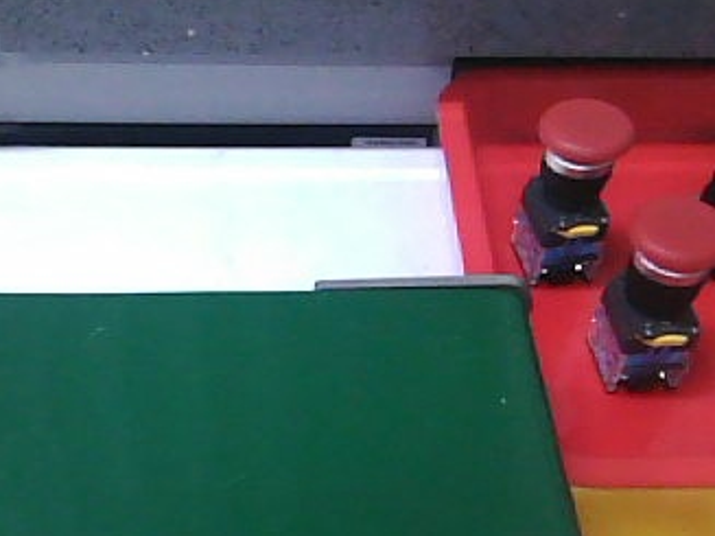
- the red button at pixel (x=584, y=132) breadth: 3.7 centimeters
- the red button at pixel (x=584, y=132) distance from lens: 43.2 centimeters
